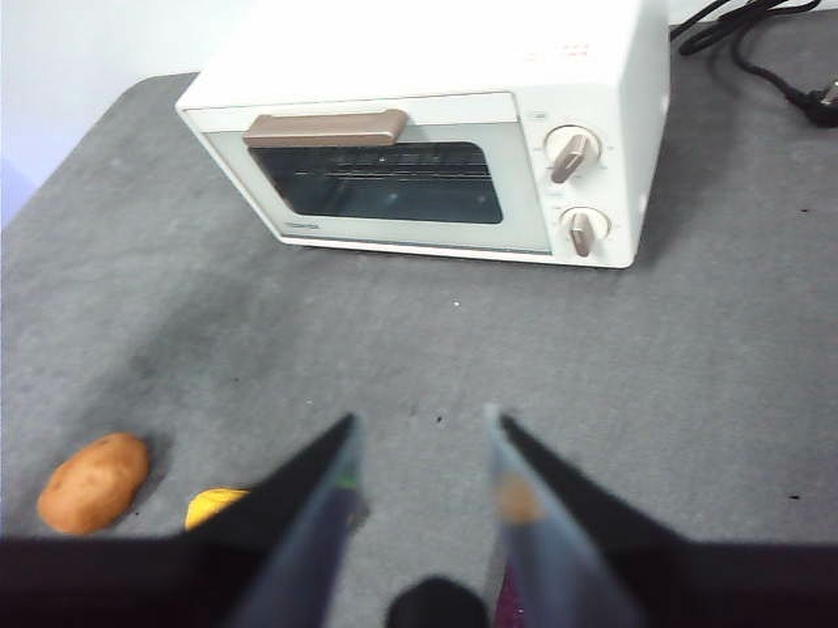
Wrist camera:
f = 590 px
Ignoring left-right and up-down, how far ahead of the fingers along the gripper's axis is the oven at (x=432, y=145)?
Approx. 13 inches.
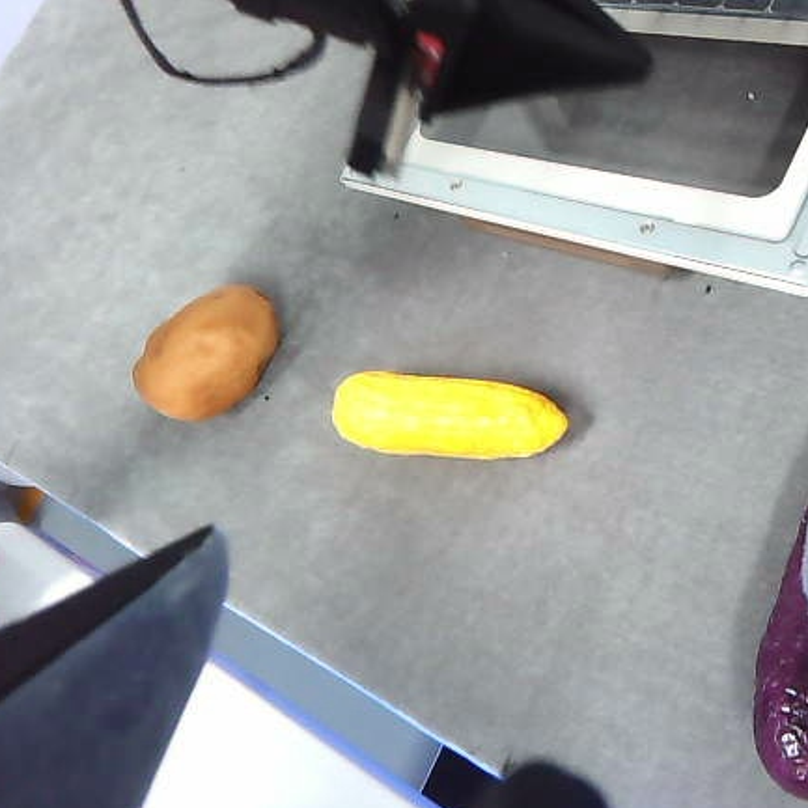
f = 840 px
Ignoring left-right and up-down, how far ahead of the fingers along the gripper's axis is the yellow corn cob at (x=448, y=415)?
Approx. 11 inches.
